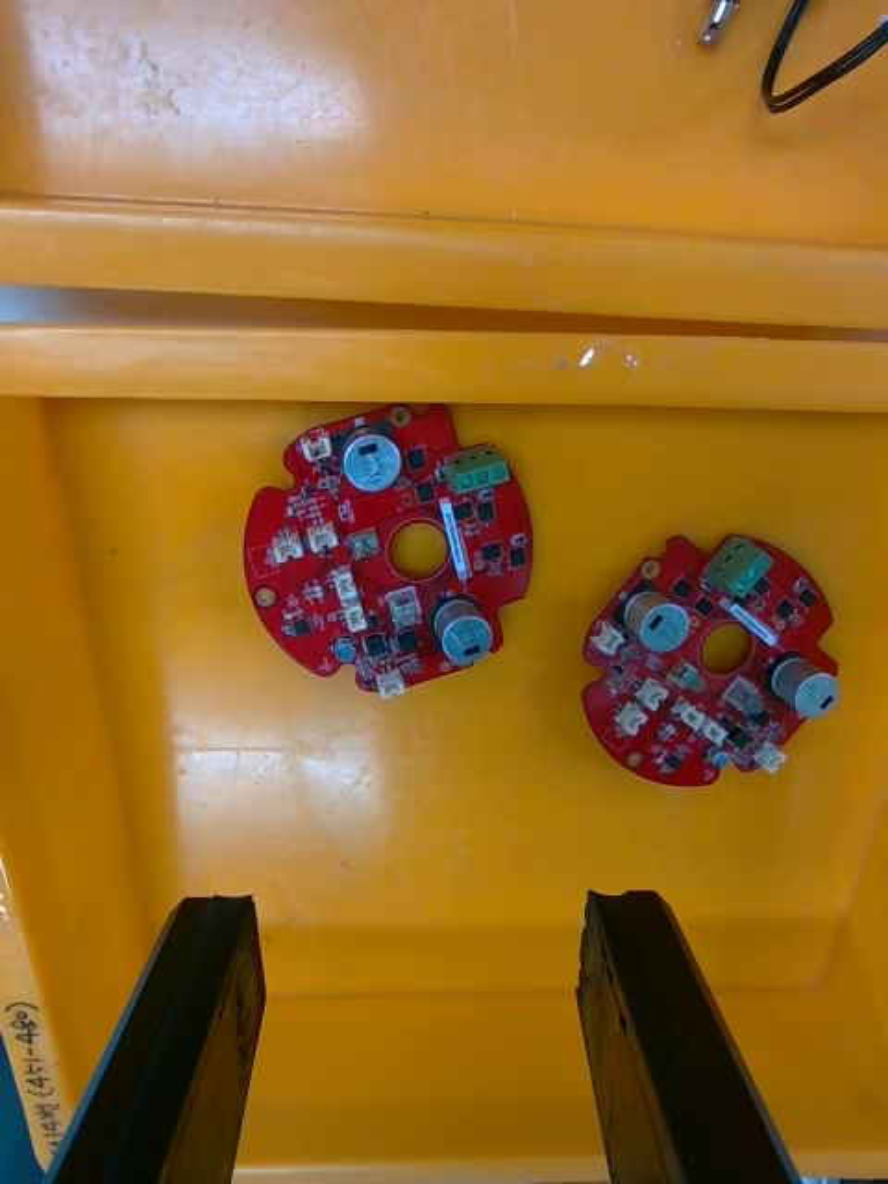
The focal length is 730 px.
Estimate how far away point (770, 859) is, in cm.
29.7
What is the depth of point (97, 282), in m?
0.14
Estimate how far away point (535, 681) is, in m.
0.26
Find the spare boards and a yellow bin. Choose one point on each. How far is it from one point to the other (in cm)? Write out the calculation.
Spare boards: at (387, 550), depth ≈ 22.9 cm
Yellow bin: at (110, 650), depth ≈ 24.9 cm
Difference across the image ≈ 10.2 cm
Depth difference = 24.9 - 22.9 = 2.0 cm
Straight-line distance = sqrt(difference across the image^2 + depth difference^2) = sqrt(10.2^2 + 2.0^2) = 10.4 cm
